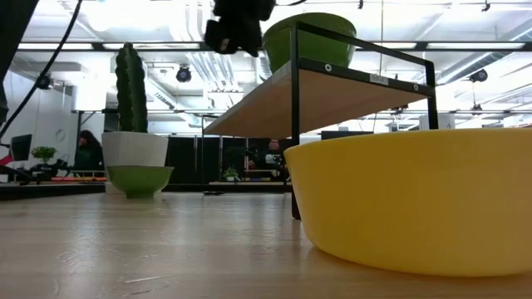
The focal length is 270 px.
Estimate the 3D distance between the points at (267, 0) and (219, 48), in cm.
11.9
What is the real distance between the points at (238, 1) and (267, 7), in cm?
9.1
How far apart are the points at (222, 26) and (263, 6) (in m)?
0.094
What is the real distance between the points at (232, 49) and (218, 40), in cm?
3.3
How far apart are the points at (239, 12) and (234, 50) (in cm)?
12.3
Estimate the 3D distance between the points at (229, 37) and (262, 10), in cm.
9.5
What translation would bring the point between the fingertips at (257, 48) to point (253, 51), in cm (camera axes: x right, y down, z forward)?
-0.5, 0.4, 0.4
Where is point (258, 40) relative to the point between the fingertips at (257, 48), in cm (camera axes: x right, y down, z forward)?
0.3, -0.9, -1.0
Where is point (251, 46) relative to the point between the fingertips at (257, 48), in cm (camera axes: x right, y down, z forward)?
-0.9, -0.7, 0.8
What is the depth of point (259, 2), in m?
0.418
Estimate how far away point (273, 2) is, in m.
0.468
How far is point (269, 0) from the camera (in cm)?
46.4
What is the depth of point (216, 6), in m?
0.431
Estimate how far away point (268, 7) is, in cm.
47.6
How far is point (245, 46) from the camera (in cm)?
42.6
